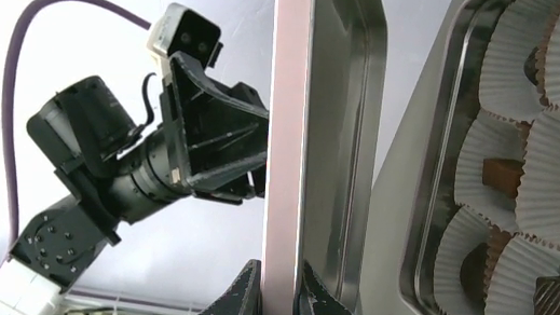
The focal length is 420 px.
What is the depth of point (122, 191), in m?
0.35
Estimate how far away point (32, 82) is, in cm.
53.1
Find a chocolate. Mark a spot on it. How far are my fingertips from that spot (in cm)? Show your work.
Where the fingertips would meet: pixel (280, 267), depth ≈ 14.9 cm
Chocolate: pixel (503, 174), depth ≈ 22.8 cm
Forward = object depth - fingertip depth = 22.8 - 14.9 = 7.9 cm
Right of the fingertips ≈ 11.9 cm
Down from the fingertips ≈ -3.9 cm
Total distance = √(forward² + right² + down²) = √(7.9² + 11.9² + (-3.9)²) = 14.8 cm
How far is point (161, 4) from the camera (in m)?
0.47
